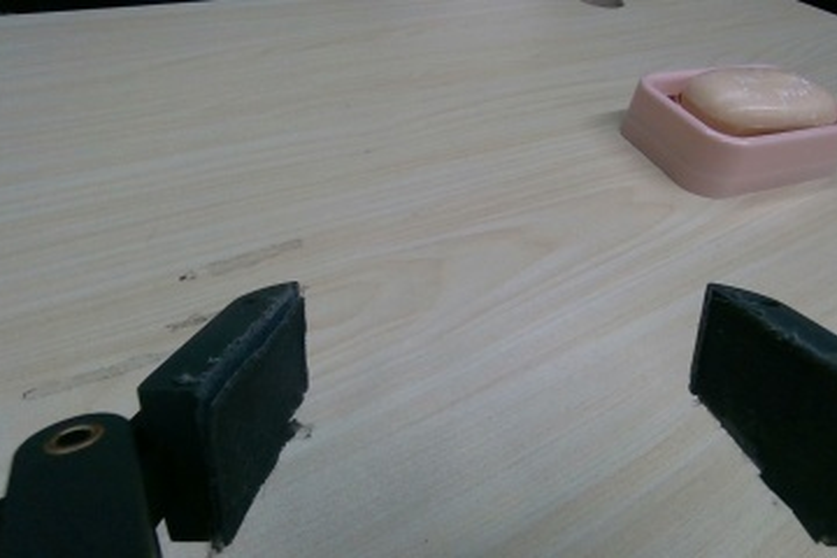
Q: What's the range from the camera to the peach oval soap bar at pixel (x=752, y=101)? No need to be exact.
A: 11 inches.
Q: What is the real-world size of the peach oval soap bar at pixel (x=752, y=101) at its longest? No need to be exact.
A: 3 inches.
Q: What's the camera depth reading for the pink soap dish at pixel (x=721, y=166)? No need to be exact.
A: 11 inches.
